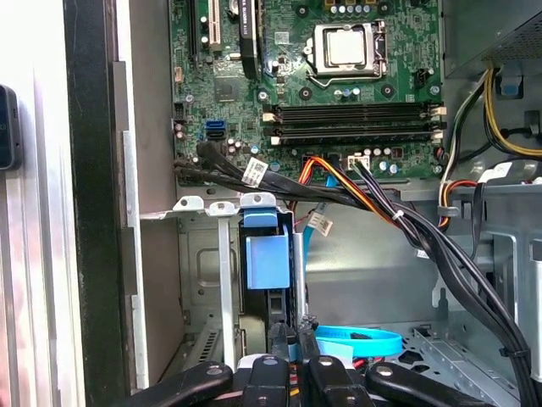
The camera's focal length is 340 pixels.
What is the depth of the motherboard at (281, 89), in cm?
31.1
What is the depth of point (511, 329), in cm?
19.8
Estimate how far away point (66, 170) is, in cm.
31.9
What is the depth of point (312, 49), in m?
0.303
